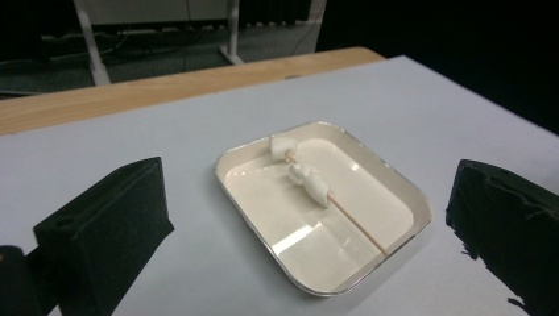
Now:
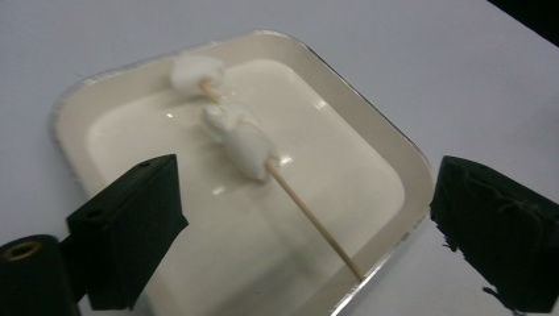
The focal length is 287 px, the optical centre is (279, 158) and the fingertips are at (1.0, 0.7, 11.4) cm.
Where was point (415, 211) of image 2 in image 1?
[419, 225]
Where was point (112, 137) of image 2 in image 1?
[236, 181]
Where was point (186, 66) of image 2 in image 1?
[279, 142]
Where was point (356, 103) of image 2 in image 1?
[378, 164]
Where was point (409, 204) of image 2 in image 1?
[416, 223]
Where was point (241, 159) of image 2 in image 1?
[315, 192]
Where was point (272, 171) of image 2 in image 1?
[331, 199]
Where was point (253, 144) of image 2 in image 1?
[321, 183]
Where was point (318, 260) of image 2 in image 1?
[362, 251]
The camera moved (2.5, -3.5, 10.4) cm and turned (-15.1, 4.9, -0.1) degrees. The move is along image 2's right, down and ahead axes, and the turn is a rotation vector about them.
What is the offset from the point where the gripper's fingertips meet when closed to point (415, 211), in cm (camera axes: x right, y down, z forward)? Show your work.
Same point in image 1: (419, 225)
Lens distortion: small
Without the rotation = (419, 225) rotated by (15.1, -4.9, 0.1) degrees = (387, 147)
Disparity in y = 147 − 211 = -64 px
Pixels from centre = 147 − 158 = -11 px
Depth = (focal length × move down − pixels from centre × move ahead) / disparity = (287 × (-3.5) − (-11) × 10.4) / (-64) = (-1004.5 − (-114.4)) / (-64) = -890.1 / (-64) = 13.9 cm
Right of the camera = (x − centre x) × depth / focal length = (415 − 279) × 13.9 / 287 = 6.6 cm
Down from the camera = (y − centre y) × depth / focal length = (211 − 158) × 13.9 / 287 = 2.6 cm
From the fingertips = (right, down, depth) − fingertips = (6.6, 2.6, 13.9) − (1.0, 0.7, 11.4) = (5.6, 1.9, 2.5) cm
Between the fingers? no
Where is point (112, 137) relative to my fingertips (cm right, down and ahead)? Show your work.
Same point in image 1: (236, 181)
Lens distortion: small
Without the rotation = (236, 181) rotated by (15.1, -4.9, 0.1) degrees = (210, 104)
Disparity in x = 210 − 112 = 98 px
Pixels from centre = 210 − 279 = -69 px
Depth = (focal length × move right − pixels from centre × move ahead) / disparity = (287 × 2.5 − (-69) × 10.4) / 98 = (717.5 − (-717.6)) / 98 = 1435.1 / 98 = 14.6 cm
Right of the camera = (x − centre x) × depth / focal length = (112 − 279) × 14.6 / 287 = -8.5 cm
Down from the camera = (y − centre y) × depth / focal length = (137 − 158) × 14.6 / 287 = -1.1 cm
From the fingertips = (right, down, depth) − fingertips = (-8.5, -1.1, 14.6) − (1.0, 0.7, 11.4) = (-9.5, -1.8, 3.2) cm
Between the fingers? no
